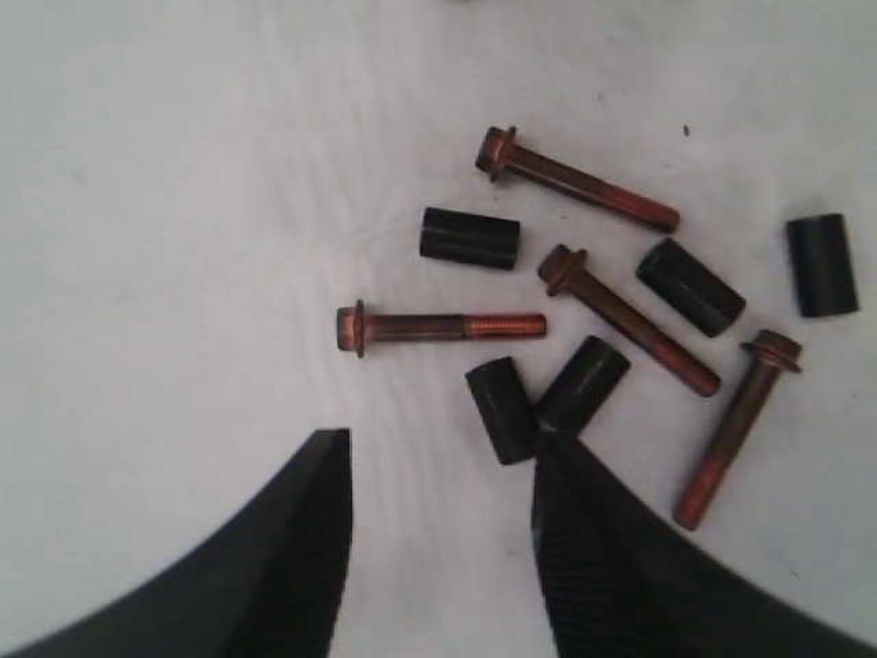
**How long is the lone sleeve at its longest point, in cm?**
I'd say 3.6 cm.

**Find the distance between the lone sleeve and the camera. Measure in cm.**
I'd say 24.0 cm.

